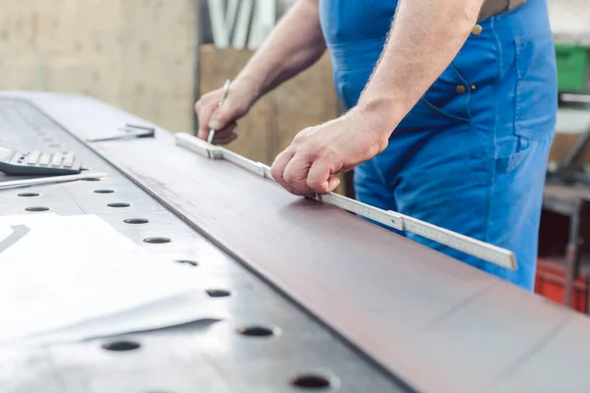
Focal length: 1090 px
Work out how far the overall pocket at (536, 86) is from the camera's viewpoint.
About 1.45 m.

